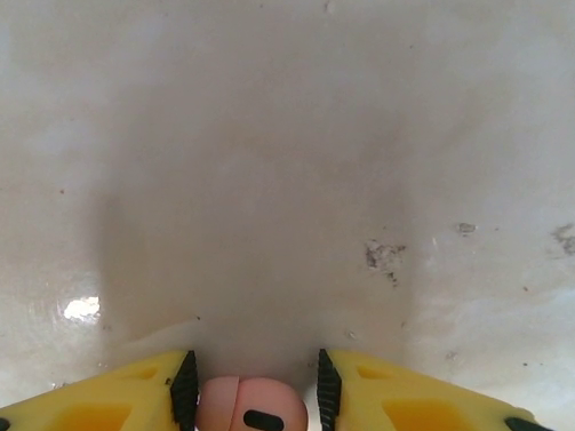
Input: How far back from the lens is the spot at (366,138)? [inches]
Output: 3.1in
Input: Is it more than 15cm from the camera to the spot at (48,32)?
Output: nope
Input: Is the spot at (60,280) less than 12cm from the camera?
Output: yep
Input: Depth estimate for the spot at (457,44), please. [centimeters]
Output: 7.4cm
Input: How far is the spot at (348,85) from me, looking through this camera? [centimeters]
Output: 7.5cm
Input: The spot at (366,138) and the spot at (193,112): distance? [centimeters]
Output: 3.0cm
